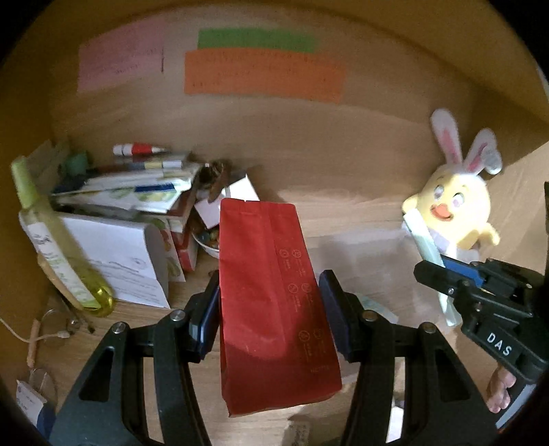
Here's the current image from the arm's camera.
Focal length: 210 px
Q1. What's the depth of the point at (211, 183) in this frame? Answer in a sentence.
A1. That's 25 cm.

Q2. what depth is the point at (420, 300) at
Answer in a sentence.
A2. The point at (420, 300) sits about 25 cm away.

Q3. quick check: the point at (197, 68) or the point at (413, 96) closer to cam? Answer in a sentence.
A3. The point at (197, 68) is the nearer one.

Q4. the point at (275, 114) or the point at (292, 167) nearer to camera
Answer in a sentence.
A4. The nearer one is the point at (275, 114).

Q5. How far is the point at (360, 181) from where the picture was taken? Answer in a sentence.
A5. It's roughly 33 cm from the lens.

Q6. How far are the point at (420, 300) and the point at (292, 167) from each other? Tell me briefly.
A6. Somewhere around 29 cm.

